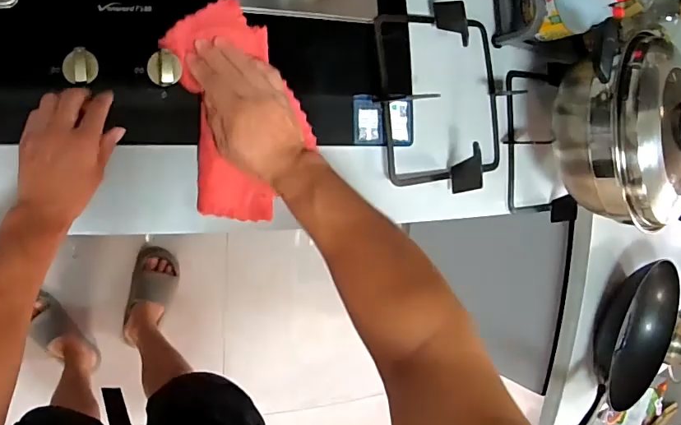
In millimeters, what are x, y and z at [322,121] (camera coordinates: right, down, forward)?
(-21, -110, 614)

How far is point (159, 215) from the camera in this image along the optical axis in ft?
3.827

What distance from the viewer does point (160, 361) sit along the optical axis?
1.067 metres

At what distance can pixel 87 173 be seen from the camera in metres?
0.430

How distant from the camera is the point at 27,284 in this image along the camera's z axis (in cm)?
34.3

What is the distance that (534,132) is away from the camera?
0.793 meters

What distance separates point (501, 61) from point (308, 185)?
16.89 inches

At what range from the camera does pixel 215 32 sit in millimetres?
529

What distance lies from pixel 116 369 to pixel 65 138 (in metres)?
0.858

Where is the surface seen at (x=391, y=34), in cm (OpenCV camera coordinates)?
(7.6, -22.5, 63.4)

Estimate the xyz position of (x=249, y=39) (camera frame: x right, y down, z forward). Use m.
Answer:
(-0.098, -0.198, 0.550)

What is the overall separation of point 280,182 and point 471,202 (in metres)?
0.342

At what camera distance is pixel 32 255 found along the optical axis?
0.361m

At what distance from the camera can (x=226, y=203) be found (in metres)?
0.564

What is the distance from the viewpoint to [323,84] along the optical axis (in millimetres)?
604
